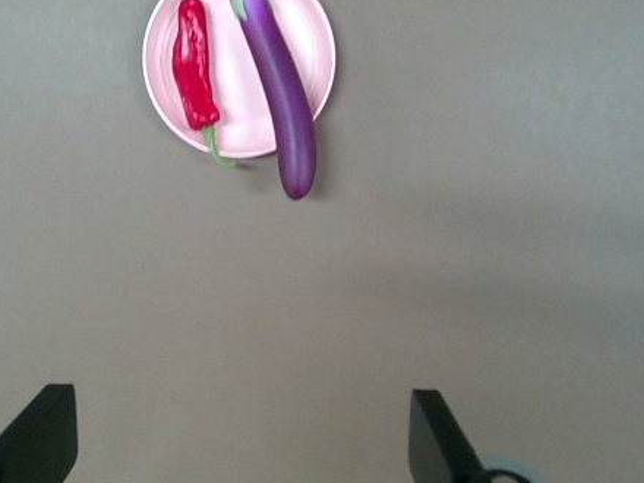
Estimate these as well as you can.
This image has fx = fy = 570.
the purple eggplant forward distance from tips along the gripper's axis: 39.2 centimeters.
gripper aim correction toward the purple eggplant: Right: 1.6 centimeters, then up: 13.3 centimeters.
